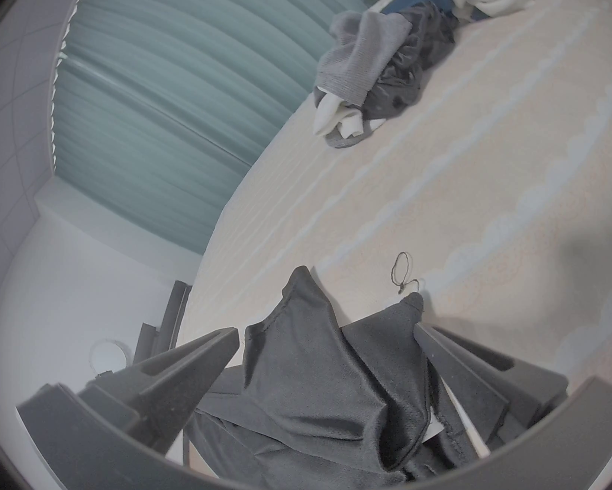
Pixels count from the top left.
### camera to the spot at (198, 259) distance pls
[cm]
248.2

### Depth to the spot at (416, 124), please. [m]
0.168

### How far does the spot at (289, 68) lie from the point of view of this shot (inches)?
40.6

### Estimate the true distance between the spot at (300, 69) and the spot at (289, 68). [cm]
8.2

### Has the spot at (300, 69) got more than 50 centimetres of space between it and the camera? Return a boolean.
True

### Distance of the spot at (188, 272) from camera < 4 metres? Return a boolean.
True

